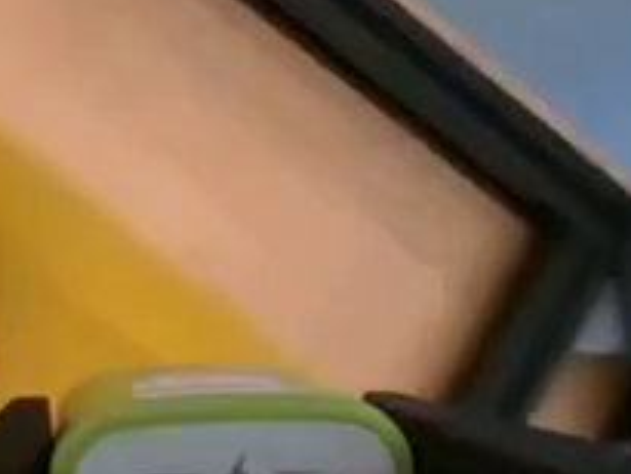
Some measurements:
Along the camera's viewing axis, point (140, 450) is 8.1 centimeters out.
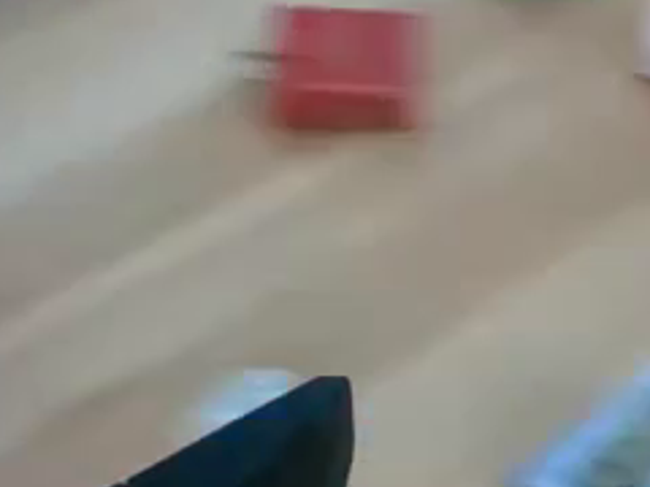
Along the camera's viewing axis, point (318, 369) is 32.2 centimeters out.
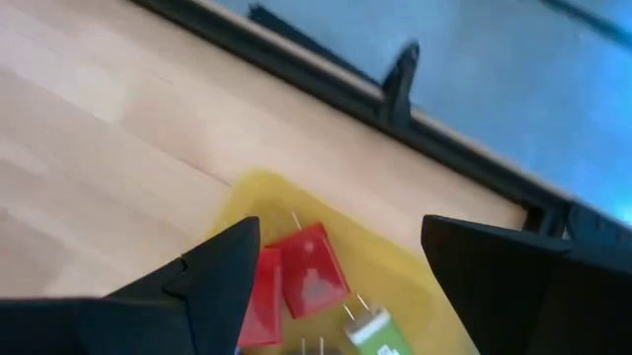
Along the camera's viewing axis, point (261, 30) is 27.0 centimeters out.
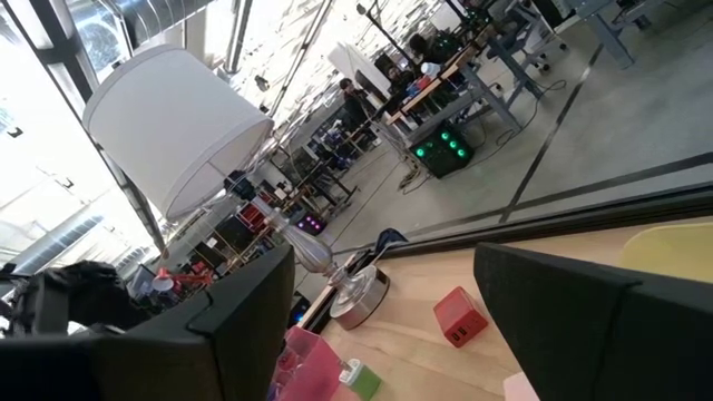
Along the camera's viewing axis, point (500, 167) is 288.3 centimeters out.
